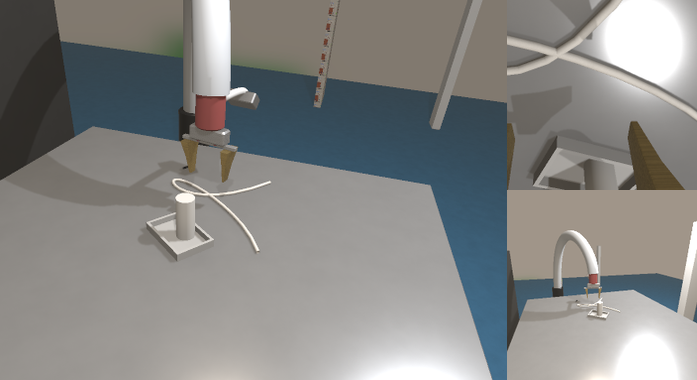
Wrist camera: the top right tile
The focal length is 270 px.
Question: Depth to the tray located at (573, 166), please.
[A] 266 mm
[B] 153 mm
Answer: A

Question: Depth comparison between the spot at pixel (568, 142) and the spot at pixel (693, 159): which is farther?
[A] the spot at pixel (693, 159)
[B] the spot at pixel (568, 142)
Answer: A

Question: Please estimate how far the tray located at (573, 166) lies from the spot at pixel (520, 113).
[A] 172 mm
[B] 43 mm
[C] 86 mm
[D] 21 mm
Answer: C

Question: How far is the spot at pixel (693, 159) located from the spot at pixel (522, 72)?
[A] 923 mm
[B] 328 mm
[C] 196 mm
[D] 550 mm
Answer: C

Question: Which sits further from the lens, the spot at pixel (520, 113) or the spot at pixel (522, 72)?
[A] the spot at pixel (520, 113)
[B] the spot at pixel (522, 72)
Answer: A

